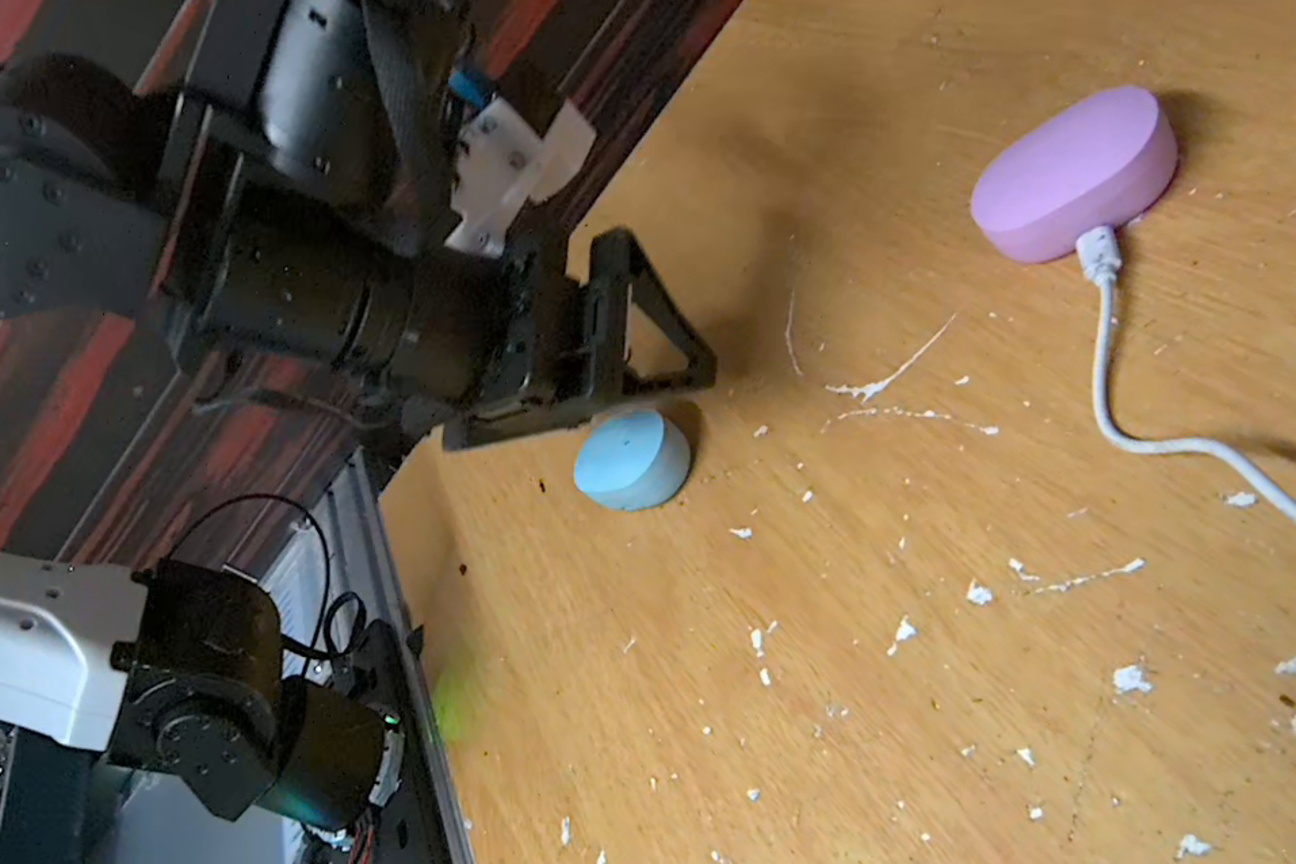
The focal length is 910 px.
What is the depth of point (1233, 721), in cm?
21.8
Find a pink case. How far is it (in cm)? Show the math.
Location: (1085, 172)
Edge pixels: (1047, 123), (1099, 225)
Size in the image = sqrt((1099 - 1047)**2 + (225 - 123)**2) = 114 px
Actual size ~ 4.0 cm
Distance = focal length * actual size / size in the image = 910 * 4.0 / 114 = 31.9 cm
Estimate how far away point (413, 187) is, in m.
0.294
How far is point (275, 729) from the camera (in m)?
0.424
